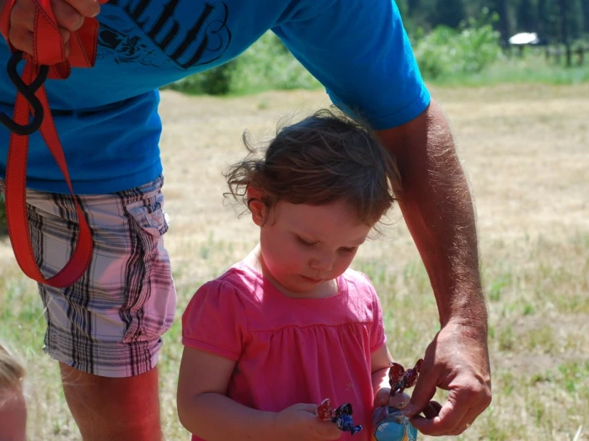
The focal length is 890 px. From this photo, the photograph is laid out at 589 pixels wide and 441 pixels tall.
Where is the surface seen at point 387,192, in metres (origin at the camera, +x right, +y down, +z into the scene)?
(0.21, -0.06, 1.97)

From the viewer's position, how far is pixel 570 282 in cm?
504

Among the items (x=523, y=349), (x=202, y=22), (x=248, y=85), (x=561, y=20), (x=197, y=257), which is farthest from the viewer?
(x=561, y=20)

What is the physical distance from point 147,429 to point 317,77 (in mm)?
1117

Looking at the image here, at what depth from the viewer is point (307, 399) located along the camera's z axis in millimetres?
1991

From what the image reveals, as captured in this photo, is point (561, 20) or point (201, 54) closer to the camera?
point (201, 54)

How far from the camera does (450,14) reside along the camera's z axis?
231 ft

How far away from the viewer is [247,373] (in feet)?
6.43

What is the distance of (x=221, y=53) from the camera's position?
6.55 ft

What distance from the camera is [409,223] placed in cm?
217

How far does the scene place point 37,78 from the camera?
1558 mm

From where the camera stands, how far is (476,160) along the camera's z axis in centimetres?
1050

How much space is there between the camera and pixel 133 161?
2354 mm

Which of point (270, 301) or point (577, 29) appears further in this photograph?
point (577, 29)

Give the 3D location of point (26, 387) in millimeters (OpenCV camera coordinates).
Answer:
(-543, 339, 1809)

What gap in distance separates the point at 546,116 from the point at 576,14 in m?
61.7

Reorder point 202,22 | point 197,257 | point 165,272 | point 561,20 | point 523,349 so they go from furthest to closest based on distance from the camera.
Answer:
1. point 561,20
2. point 197,257
3. point 523,349
4. point 165,272
5. point 202,22

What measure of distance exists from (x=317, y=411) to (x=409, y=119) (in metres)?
0.75

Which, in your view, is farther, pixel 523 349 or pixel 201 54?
pixel 523 349

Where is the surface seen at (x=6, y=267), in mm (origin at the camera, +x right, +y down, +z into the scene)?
(-1778, 289, 5508)

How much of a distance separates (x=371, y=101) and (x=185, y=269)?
3.68 metres

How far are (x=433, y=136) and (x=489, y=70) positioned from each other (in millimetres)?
30617

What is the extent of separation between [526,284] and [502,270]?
0.99ft
